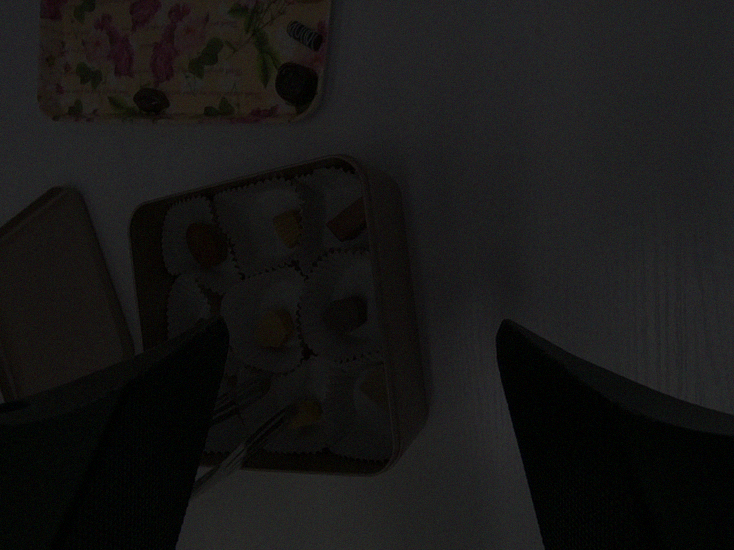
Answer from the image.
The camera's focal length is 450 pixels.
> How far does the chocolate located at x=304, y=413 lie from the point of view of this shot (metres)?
0.315 m
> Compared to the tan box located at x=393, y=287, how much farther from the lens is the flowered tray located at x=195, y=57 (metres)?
0.086 m
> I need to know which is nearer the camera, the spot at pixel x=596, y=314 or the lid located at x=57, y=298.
The spot at pixel x=596, y=314
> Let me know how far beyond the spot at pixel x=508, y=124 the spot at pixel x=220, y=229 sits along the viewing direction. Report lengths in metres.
0.044 m
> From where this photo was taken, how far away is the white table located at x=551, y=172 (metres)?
0.261 m
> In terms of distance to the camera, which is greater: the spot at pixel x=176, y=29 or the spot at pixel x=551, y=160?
The spot at pixel x=176, y=29
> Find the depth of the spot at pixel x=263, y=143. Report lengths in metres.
0.334 m
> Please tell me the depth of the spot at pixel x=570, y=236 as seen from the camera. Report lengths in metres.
0.259 m
